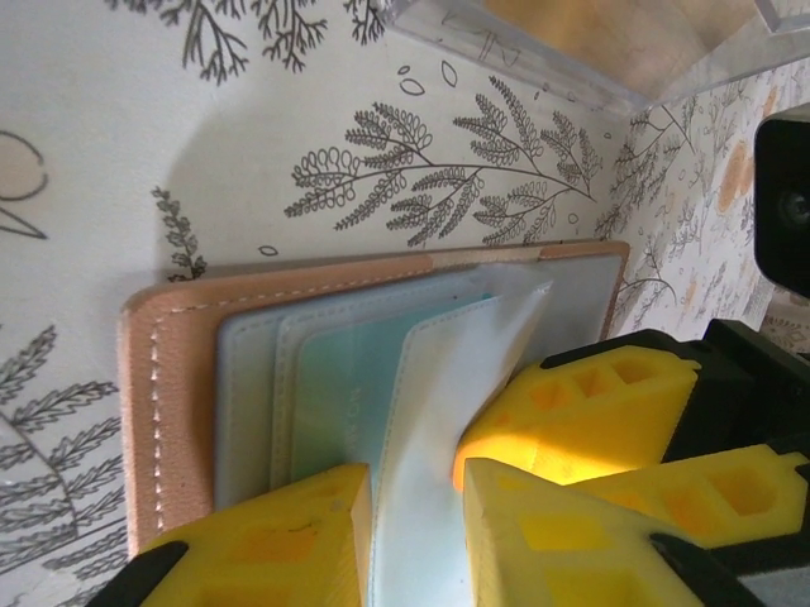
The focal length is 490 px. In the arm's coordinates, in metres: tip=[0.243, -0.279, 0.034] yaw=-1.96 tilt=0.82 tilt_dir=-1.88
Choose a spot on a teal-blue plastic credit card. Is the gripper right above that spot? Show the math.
Teal-blue plastic credit card: pixel (347, 363)
Going straight down, the gripper lands at: (376, 457)
Offset right in the picture ≈ -0.006 m
Offset up in the picture ≈ 0.025 m
Picture right, in the arm's axes = (cos(yaw), sin(yaw)) = (cos(-1.96), sin(-1.96)) = (-0.379, -0.925)
Picture up, in the arm's axes = (-sin(yaw), cos(yaw)) = (0.925, -0.379)
Move = offset right × picture right + offset up × picture up = -0.006 × (-0.379, -0.925) + 0.025 × (0.925, -0.379) = (0.025, -0.004) m
New position = tip + move = (0.243, -0.279) + (0.025, -0.004) = (0.268, -0.283) m
Distance to move = √(0.025² + (-0.004)²) = 0.025 m
Lined up (within 0.02 m)? 0.025 ≥ 0.02, so no
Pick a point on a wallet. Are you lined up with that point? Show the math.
Wallet: pixel (232, 361)
Going straight down, the gripper lands at: (376, 457)
Offset right in the picture ≈ -0.027 m
Offset up in the picture ≈ 0.033 m
Picture right, in the arm's axes = (cos(yaw), sin(yaw)) = (cos(-1.96), sin(-1.96)) = (-0.379, -0.925)
Picture up, in the arm's axes = (-sin(yaw), cos(yaw)) = (0.925, -0.379)
Move = offset right × picture right + offset up × picture up = -0.027 × (-0.379, -0.925) + 0.033 × (0.925, -0.379) = (0.041, 0.012) m
New position = tip + move = (0.243, -0.279) + (0.041, 0.012) = (0.284, -0.267) m
Distance to move = √(0.041² + 0.012²) = 0.043 m
Lined up (within 0.02 m)? 0.043 ≥ 0.02, so no
